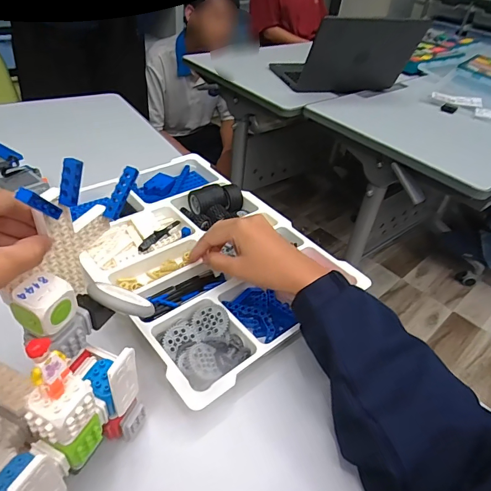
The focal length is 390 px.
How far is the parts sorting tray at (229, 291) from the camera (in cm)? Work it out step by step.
Endpoints: (82, 189), (235, 382)
True span ≈ 32.8 cm
Span in the image = √((235 - 82)² + (382 - 189)²) = 246 px
Depth = focal length × true span / span in the image = 390 × 32.8 / 246 = 52.0 cm
